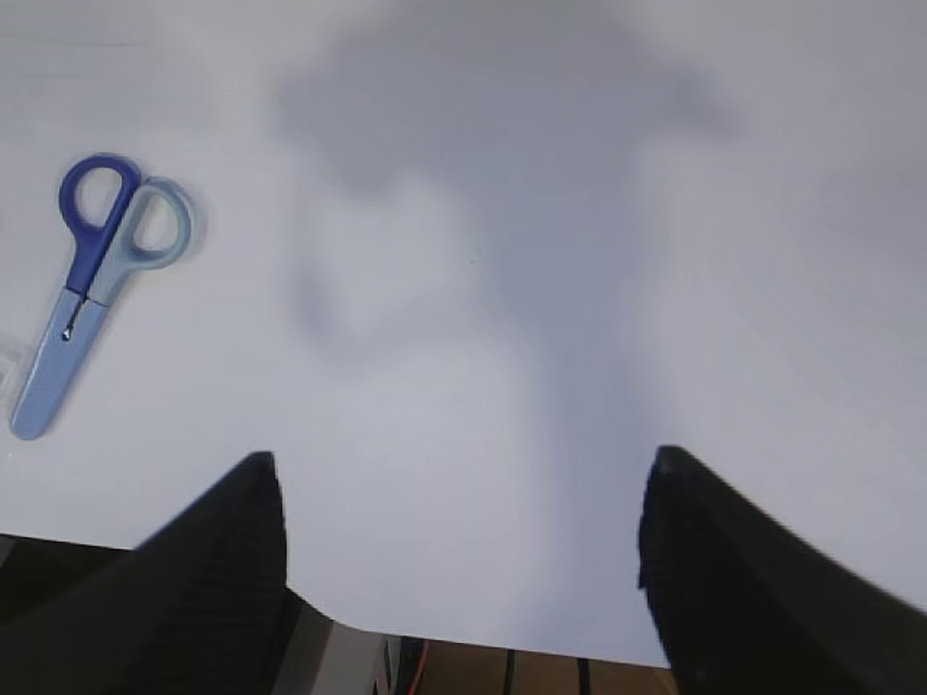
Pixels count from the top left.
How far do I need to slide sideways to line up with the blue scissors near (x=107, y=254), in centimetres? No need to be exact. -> Left by 14 centimetres
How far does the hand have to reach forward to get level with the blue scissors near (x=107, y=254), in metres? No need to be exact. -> 0.17 metres
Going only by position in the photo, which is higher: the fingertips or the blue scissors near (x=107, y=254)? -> The blue scissors near (x=107, y=254)
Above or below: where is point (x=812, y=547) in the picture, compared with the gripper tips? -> Below
